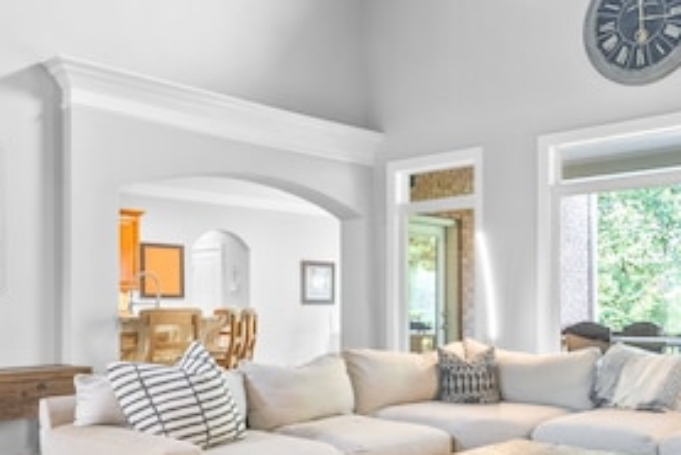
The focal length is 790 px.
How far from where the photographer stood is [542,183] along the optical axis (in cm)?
584

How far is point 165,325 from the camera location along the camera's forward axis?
706 centimetres

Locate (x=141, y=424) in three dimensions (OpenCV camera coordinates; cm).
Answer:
(-84, 86, 348)

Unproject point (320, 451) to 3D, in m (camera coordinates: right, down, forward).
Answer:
(-0.08, 1.04, 3.59)

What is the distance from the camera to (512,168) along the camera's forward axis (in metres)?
6.06

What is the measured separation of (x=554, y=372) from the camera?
4830 mm

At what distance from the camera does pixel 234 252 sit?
10.7 meters

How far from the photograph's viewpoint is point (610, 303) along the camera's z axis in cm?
553

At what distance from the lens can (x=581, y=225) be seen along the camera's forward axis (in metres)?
5.72

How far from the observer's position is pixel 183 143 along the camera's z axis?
5968mm

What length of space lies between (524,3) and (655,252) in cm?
218

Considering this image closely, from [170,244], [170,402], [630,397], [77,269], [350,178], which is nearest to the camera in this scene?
[170,402]

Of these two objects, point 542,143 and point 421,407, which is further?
point 542,143

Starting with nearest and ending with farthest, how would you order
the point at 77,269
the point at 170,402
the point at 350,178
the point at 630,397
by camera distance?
the point at 170,402, the point at 630,397, the point at 77,269, the point at 350,178

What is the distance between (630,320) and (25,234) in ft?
13.5

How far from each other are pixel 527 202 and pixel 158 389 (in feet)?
11.1

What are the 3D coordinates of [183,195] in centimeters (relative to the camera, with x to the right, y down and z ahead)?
(-186, -35, 999)

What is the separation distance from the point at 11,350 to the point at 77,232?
839 millimetres

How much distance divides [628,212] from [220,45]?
11.1ft

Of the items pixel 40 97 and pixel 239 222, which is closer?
pixel 40 97

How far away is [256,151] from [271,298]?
457 cm

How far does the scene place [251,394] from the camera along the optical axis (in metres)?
4.19

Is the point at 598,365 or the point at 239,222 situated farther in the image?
the point at 239,222
